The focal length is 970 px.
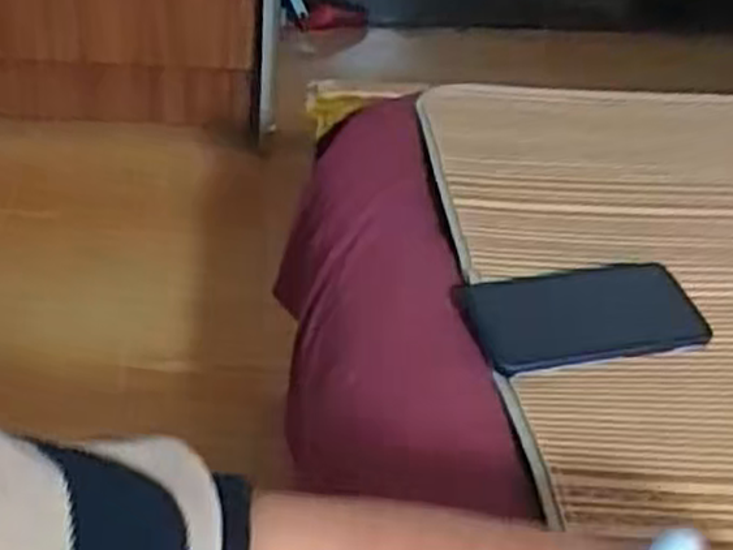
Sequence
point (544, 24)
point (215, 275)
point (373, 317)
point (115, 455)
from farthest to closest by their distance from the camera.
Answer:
point (544, 24)
point (215, 275)
point (373, 317)
point (115, 455)

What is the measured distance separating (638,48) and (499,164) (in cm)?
141.5

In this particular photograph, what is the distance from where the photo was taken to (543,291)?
2.270ft

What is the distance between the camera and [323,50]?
2.083 m

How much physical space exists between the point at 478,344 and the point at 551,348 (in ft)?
0.160

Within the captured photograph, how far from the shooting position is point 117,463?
1.148 feet

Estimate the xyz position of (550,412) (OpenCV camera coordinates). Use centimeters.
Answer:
(11.5, 8.6, 62.1)

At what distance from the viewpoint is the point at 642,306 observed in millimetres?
681

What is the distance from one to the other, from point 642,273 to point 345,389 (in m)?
0.227

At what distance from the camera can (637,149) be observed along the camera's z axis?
2.872 ft

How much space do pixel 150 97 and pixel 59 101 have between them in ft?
0.602

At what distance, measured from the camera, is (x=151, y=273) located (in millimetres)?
1416

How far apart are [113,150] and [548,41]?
100.2 cm

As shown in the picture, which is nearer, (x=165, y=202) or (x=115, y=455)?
(x=115, y=455)

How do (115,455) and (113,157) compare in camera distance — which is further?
(113,157)

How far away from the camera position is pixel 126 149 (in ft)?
5.761

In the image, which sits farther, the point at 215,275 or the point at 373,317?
the point at 215,275

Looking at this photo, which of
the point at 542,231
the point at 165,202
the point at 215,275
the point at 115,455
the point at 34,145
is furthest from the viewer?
the point at 34,145

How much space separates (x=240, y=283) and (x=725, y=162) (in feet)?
2.351

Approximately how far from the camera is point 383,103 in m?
0.938

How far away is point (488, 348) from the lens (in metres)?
0.664

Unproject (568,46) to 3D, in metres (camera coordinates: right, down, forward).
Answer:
(0.436, -0.496, 2.160)

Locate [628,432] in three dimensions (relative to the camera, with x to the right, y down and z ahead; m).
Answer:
(0.161, 0.097, 0.613)
